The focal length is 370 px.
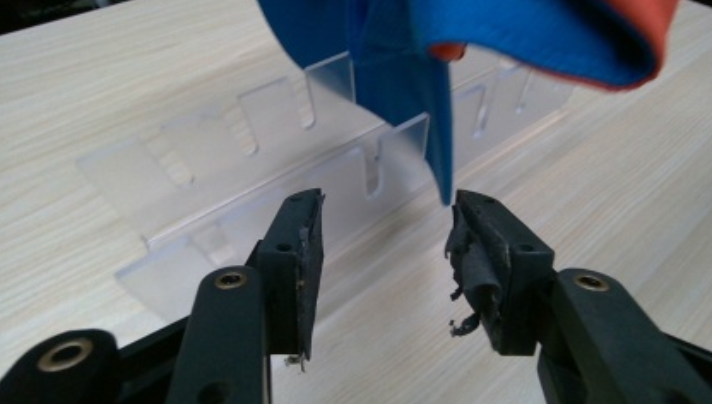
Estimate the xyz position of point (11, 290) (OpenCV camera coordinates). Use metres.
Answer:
(-0.189, 0.048, 0.203)

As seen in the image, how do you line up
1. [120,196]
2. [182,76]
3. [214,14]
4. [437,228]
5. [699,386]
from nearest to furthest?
1. [699,386]
2. [120,196]
3. [437,228]
4. [182,76]
5. [214,14]

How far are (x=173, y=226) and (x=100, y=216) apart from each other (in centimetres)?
5.6

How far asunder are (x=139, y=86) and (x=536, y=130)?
0.32 meters

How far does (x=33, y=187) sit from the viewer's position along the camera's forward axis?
244 millimetres

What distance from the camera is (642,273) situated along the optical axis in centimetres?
19.9

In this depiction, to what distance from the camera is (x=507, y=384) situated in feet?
0.55

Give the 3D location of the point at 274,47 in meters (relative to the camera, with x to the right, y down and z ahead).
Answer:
(-0.075, -0.142, 0.341)

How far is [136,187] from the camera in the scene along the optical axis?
0.18 meters

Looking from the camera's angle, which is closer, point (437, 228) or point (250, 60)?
point (437, 228)

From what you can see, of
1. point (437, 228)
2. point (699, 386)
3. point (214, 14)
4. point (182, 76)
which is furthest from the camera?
point (214, 14)

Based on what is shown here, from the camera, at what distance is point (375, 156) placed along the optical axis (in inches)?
6.96

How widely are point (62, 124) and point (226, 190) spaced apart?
166 mm

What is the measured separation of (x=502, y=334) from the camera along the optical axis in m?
0.08

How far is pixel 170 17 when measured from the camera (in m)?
0.38

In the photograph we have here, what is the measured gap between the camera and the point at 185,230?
0.22 meters

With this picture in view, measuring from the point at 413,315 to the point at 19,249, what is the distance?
0.23 metres

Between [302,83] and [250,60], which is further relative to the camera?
[250,60]

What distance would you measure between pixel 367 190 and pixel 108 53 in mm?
302

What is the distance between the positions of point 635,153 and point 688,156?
0.114 ft

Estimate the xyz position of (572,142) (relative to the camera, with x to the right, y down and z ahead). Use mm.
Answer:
(153, -42, 260)

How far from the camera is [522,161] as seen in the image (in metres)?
0.25

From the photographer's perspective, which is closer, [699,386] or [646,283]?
[699,386]
